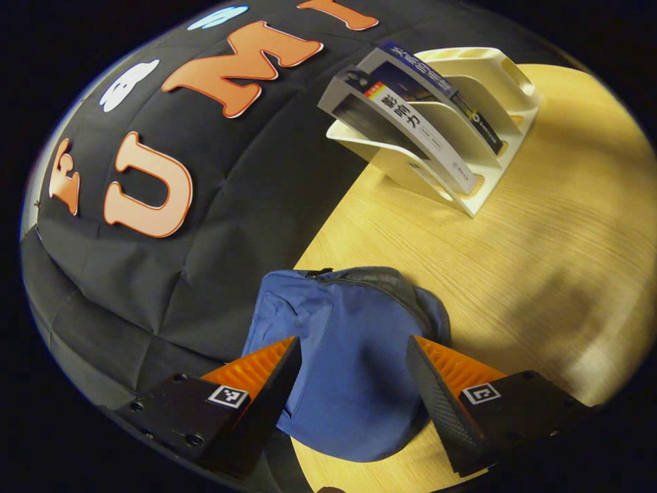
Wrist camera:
Query: Say the depth of the white-spined book near x=419, y=133. No need to be exact. Write numbers in words.
Result: nineteen centimetres
Query: What's the camera depth reading for the black cloth wall near x=197, y=205? No need to be exact. Write numbers in words.
Result: fifty-three centimetres
Query: the point at x=262, y=311 further from lens than the blue schoolbag near x=348, y=349
Write 1 for yes and 0 for no.
Result: 1
